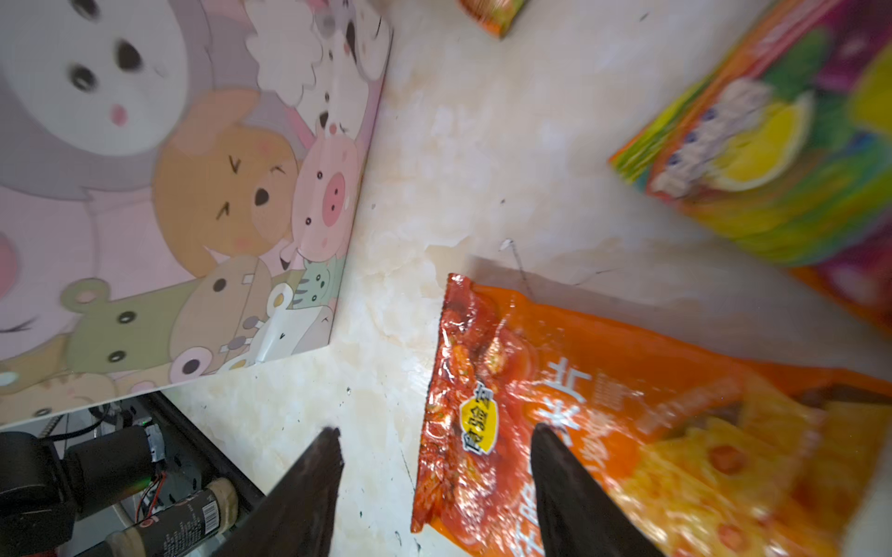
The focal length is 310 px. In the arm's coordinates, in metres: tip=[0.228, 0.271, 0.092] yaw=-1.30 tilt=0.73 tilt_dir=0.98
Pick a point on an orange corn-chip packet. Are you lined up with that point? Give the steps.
Orange corn-chip packet: at (711, 439)
Where the gripper would land if lowered vertically: (496, 384)
Offset right in the image ≈ 0.077 m
Offset up in the image ≈ -0.006 m
Image right, in the arm's axes = (cos(yaw), sin(yaw)) = (cos(-1.30), sin(-1.30)) = (0.267, -0.964)
Image up, in the arm's axes = (-sin(yaw), cos(yaw)) = (0.964, 0.267)
Move = offset right × image right + offset up × image up = 0.077 × (0.267, -0.964) + (-0.006) × (0.964, 0.267) = (0.015, -0.076) m
Goal = tip + move = (0.228, 0.271) + (0.015, -0.076) = (0.243, 0.195) m
Distance to move = √(0.015² + (-0.076)²) = 0.077 m
Lined up (within 0.02 m)? 0.077 ≥ 0.02, so no
